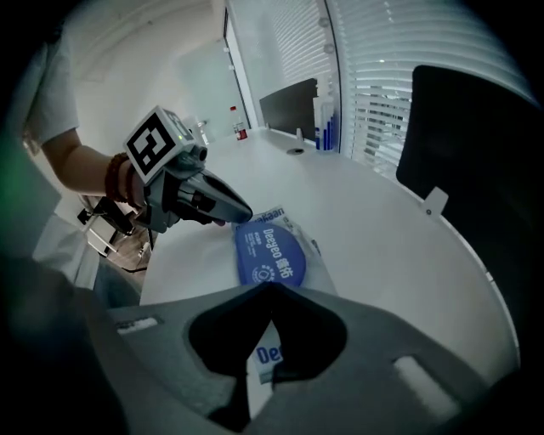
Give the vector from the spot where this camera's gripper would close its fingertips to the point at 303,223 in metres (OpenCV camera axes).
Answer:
(0.058, -0.044, 0.104)

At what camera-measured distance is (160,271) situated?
0.630 ft

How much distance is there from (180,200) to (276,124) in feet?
2.651

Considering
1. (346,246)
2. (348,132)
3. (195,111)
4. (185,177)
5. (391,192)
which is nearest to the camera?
(185,177)

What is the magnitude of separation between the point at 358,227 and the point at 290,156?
0.330 meters

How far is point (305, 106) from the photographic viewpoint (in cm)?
38.3

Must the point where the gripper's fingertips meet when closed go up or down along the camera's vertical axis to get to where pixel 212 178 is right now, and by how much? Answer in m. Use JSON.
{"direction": "up", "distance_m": 0.116}

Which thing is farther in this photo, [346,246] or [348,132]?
[348,132]

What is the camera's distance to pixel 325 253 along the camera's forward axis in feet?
0.548

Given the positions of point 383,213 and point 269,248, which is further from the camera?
point 383,213

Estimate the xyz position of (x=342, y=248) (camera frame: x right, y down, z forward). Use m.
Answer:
(0.097, 0.042, 0.166)

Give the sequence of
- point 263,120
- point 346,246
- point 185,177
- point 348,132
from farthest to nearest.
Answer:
point 263,120 → point 348,132 → point 346,246 → point 185,177

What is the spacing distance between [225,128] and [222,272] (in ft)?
7.694

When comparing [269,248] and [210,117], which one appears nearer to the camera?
[269,248]

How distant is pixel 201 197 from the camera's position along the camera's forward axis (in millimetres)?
154

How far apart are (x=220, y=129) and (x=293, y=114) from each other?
1896mm

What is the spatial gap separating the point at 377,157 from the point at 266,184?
0.297 metres

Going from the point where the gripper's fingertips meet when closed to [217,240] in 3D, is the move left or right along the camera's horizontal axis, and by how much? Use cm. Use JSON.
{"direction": "left", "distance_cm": 9.3}

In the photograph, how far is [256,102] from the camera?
36.38 inches

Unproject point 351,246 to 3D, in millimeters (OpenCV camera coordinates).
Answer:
(111, 40, 164)

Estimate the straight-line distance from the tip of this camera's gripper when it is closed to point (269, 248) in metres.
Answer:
0.047

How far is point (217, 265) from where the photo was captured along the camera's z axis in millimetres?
184

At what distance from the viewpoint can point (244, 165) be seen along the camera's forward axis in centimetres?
43.5

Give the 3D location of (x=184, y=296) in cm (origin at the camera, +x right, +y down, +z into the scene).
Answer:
(-13.3, 11.9, 15.4)

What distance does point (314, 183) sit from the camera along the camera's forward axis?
283 mm

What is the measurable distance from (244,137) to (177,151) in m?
0.659

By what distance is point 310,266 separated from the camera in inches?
6.14
